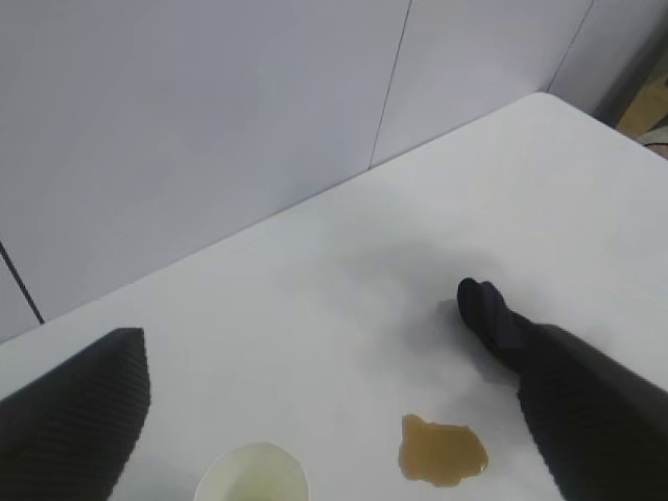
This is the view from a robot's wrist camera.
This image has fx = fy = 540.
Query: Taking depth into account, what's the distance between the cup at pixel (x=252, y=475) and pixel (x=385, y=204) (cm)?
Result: 33.6 cm
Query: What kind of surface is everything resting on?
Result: It is a plain, smooth white tabletop with a rounded corner.
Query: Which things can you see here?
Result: A crumpled black item, a flat tan piece, a round whitish object like a cup, and two dark gripper fingers.
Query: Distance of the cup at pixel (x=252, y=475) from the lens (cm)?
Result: 40.1 cm
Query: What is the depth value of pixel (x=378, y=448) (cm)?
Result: 44.0 cm
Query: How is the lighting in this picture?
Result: The lighting is soft and fairly even, with only faint shadows on the surface.
